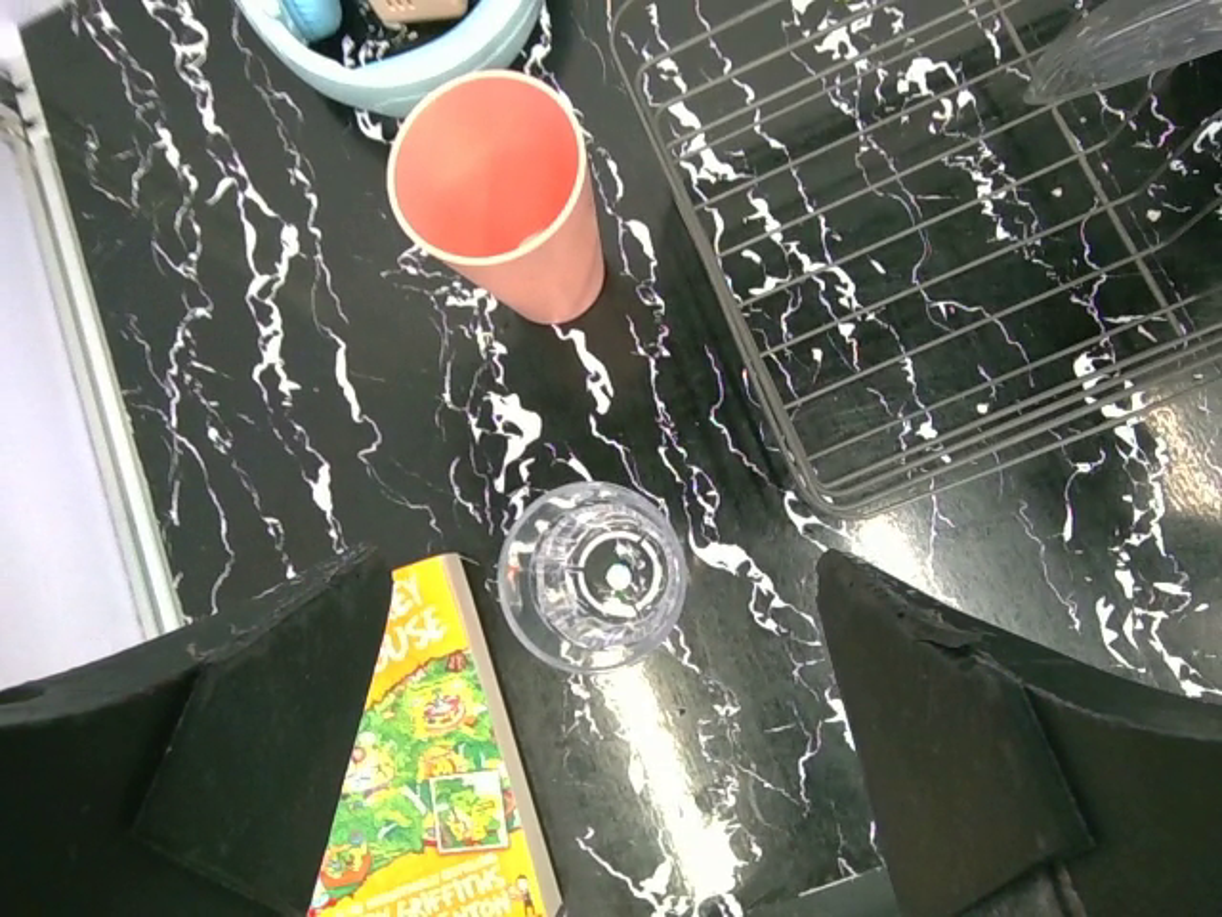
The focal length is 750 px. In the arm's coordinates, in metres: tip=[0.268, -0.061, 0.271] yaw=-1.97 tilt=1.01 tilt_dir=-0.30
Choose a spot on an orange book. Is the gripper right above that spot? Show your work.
Orange book: pixel (434, 831)
Where the gripper would land: (682, 565)
Offset right in the image ≈ -0.129 m
Offset up in the image ≈ -0.140 m
Image right, in the arm's axes = (cos(yaw), sin(yaw)) = (cos(-1.97), sin(-1.97)) = (-0.389, -0.921)
Image up, in the arm's axes = (-sin(yaw), cos(yaw)) = (0.921, -0.389)
Move = offset right * image right + offset up * image up = -0.129 * (-0.389, -0.921) + (-0.140) * (0.921, -0.389) = (-0.079, 0.173) m
Target = tip + move = (0.268, -0.061) + (-0.079, 0.173) = (0.189, 0.112) m
Distance to move = sqrt((-0.079)^2 + 0.173^2) = 0.190 m
Lined up (within 0.02 m)? 0.190 >= 0.02, so no
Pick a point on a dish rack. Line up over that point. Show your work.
Dish rack: pixel (965, 277)
Where the gripper would land: (682, 565)
Offset right in the image ≈ 0.154 m
Offset up in the image ≈ 0.157 m
Image right, in the arm's axes = (cos(yaw), sin(yaw)) = (cos(-1.97), sin(-1.97)) = (-0.389, -0.921)
Image up, in the arm's axes = (-sin(yaw), cos(yaw)) = (0.921, -0.389)
Move = offset right * image right + offset up * image up = 0.154 * (-0.389, -0.921) + 0.157 * (0.921, -0.389) = (0.085, -0.203) m
Target = tip + move = (0.268, -0.061) + (0.085, -0.203) = (0.353, -0.264) m
Distance to move = sqrt(0.085^2 + (-0.203)^2) = 0.220 m
Lined up to begin with (within 0.02 m)? 0.220 >= 0.02, so no
